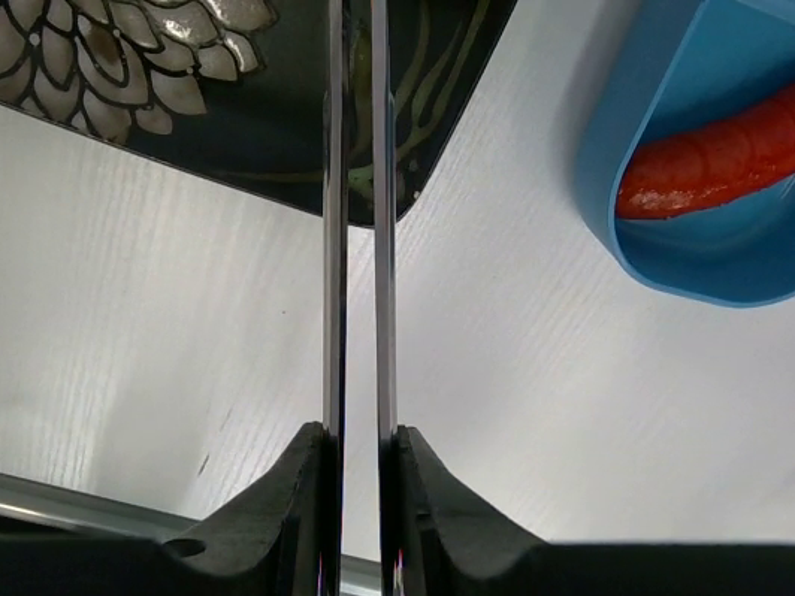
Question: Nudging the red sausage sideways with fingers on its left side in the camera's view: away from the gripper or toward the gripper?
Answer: away from the gripper

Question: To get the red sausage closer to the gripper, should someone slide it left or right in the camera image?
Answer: left

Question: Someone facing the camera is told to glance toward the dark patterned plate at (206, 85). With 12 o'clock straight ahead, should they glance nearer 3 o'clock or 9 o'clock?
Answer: 3 o'clock

